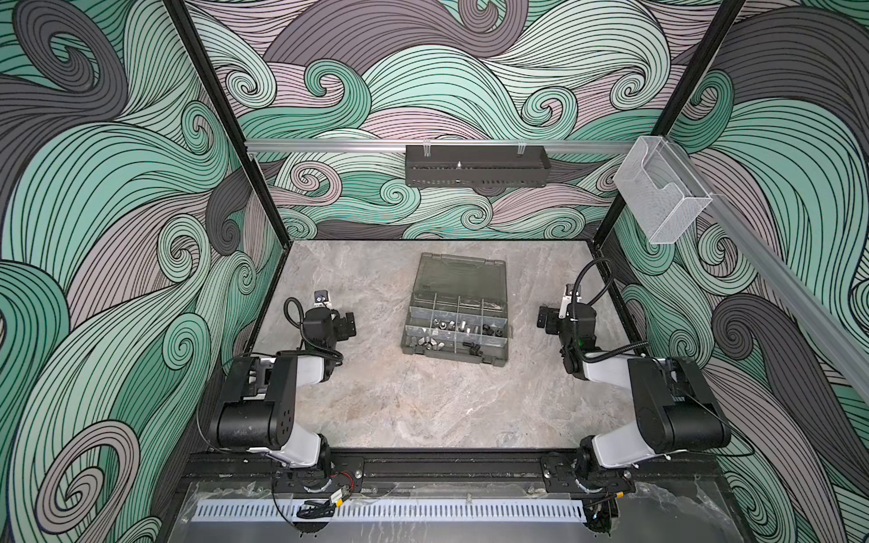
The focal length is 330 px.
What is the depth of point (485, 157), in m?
0.970
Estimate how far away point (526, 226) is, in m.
1.235
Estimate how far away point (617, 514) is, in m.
0.706
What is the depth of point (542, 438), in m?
0.806
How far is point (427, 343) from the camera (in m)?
0.952
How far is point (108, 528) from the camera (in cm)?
58.1
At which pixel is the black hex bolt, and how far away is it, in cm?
(474, 350), 93.4 cm
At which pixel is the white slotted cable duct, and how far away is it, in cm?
(340, 510), 71.2 cm
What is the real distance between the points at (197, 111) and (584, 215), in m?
1.217
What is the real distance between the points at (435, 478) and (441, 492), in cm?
3.2
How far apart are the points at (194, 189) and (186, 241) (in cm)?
13.0
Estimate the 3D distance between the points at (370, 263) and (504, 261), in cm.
47.9
